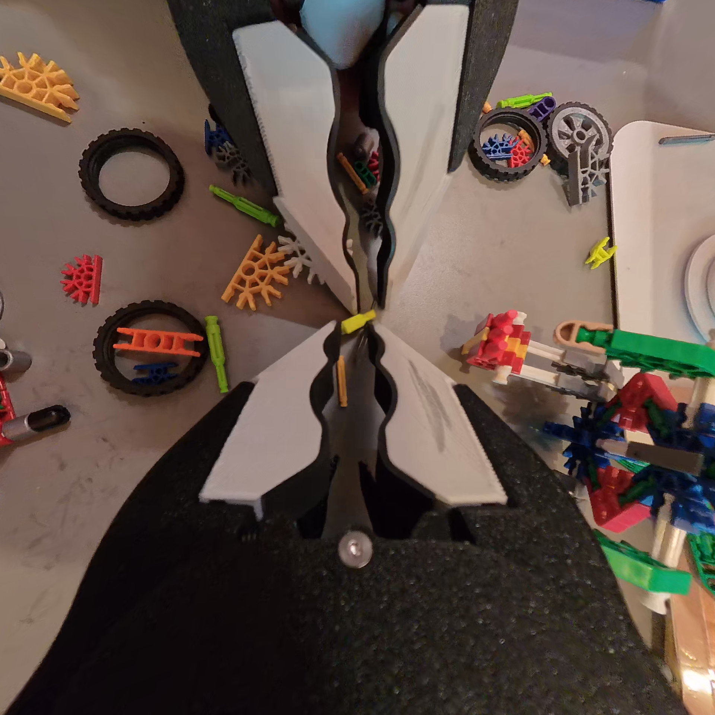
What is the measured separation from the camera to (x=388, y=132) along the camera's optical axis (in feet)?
0.323

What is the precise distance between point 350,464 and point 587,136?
241 millimetres

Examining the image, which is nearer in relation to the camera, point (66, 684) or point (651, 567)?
point (66, 684)

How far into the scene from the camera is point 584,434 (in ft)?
0.434

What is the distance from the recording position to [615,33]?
0.670 feet

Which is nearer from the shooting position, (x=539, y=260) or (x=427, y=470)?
(x=427, y=470)

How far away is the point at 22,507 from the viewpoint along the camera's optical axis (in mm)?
128

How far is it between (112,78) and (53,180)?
0.063 m

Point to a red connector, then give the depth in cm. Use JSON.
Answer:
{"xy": [83, 278], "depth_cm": 14.0}

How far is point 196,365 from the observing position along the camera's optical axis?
13.7 cm

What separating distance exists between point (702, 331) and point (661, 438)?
0.437ft

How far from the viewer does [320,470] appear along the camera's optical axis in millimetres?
71

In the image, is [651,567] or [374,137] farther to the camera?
[374,137]

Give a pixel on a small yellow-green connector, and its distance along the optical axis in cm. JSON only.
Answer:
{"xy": [356, 321], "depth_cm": 15.0}

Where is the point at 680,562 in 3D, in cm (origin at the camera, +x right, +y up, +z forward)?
(16.7, -10.6, 15.5)

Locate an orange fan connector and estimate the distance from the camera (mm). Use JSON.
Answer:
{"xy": [255, 275], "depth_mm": 148}

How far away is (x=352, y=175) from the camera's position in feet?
0.536

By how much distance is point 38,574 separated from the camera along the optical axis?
126mm

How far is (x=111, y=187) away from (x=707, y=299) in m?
0.336

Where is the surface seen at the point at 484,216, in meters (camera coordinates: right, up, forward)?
(0.074, 0.083, 0.176)
